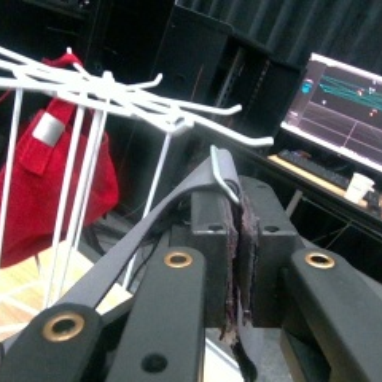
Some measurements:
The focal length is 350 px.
Query: Which is closer: point [259, 134], point [198, 91]?
Result: point [198, 91]
Query: Which is closer: point [303, 96], point [180, 289]?
Result: point [180, 289]
Query: Which is closer: point [240, 100], point [380, 143]?
Result: point [380, 143]
Query: Distance of point [336, 179] from the lens? Measure in m.
Result: roughly 1.40 m
